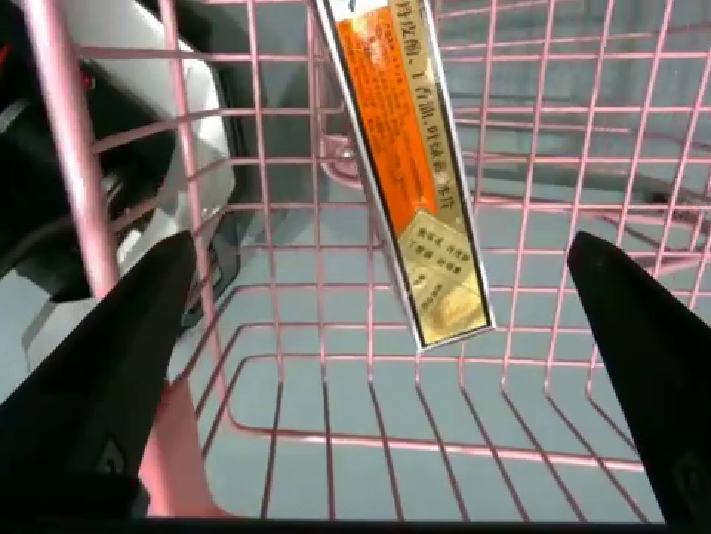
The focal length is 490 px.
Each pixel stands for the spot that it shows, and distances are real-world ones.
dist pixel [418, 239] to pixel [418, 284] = 1.9cm
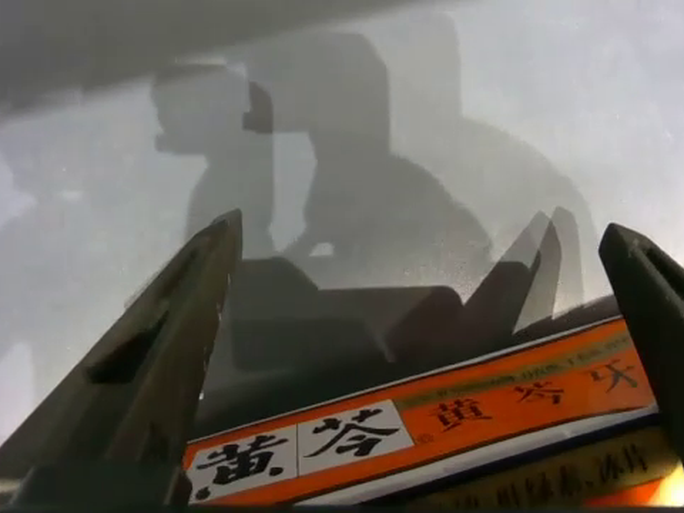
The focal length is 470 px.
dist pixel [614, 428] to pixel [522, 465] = 2.3cm
